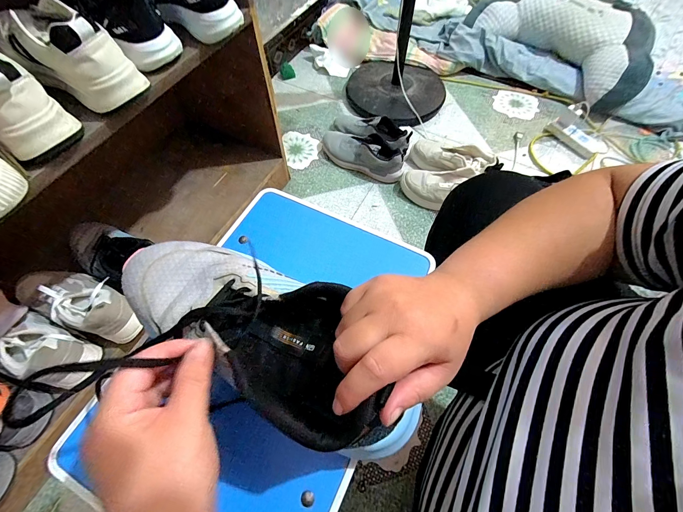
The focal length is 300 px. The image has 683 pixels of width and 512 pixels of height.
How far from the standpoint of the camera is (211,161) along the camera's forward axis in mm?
880

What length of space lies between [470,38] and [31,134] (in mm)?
1378

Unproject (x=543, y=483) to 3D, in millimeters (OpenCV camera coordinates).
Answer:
(126, 142, 190)

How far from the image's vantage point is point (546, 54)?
3.687 ft

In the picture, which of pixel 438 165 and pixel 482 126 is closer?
pixel 438 165

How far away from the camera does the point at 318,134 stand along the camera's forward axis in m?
1.122

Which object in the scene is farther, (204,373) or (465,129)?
(465,129)

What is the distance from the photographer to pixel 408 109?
3.595ft

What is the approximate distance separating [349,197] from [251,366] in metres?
0.783

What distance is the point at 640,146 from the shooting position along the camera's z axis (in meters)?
1.006

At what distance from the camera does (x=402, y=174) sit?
96.0cm

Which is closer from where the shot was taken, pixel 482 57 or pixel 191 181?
pixel 191 181

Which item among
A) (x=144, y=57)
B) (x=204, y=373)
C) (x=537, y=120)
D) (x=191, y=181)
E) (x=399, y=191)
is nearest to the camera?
(x=204, y=373)

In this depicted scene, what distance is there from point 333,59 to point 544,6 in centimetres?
77.8

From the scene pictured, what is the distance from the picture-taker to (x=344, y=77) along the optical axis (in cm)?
125.7

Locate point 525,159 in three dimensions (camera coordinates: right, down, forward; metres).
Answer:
(0.607, -0.316, 1.003)

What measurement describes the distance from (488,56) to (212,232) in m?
1.206

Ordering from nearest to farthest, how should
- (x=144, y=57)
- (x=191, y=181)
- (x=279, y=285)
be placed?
(x=279, y=285), (x=144, y=57), (x=191, y=181)

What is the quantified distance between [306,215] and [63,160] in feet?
1.079

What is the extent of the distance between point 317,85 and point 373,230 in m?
0.737

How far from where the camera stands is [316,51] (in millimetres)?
1292

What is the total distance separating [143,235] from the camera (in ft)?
2.440

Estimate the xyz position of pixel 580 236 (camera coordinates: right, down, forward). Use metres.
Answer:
(0.202, -0.017, 0.258)
